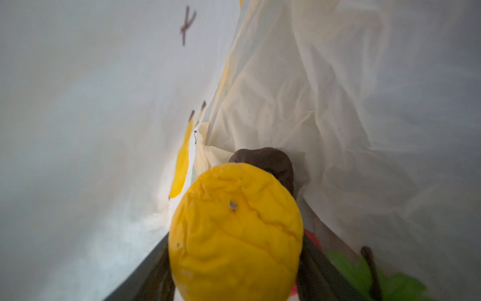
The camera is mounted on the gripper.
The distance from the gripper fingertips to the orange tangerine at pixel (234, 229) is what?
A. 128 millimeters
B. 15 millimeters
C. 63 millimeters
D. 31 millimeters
D
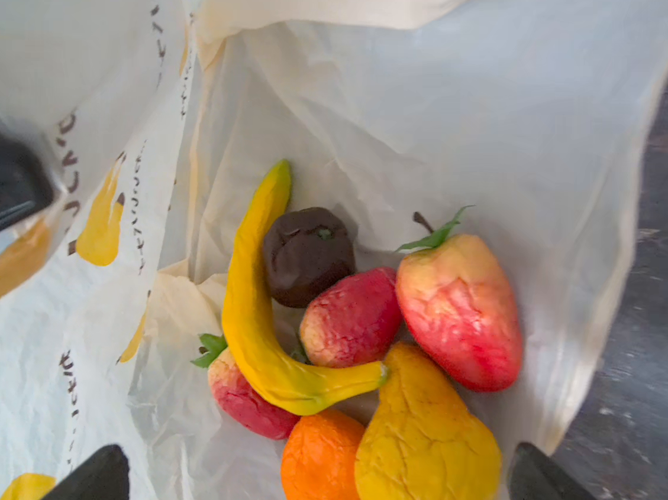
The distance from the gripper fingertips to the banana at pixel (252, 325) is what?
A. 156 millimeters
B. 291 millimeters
A
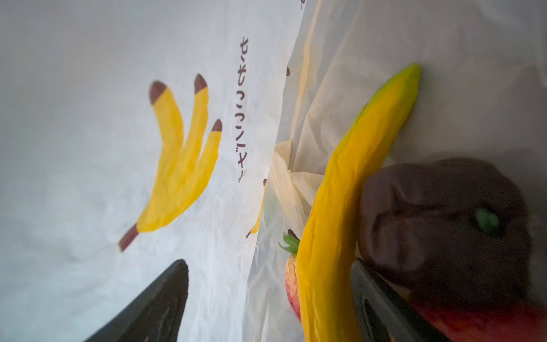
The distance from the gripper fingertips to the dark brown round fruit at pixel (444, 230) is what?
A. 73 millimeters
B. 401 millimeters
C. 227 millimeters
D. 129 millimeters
A
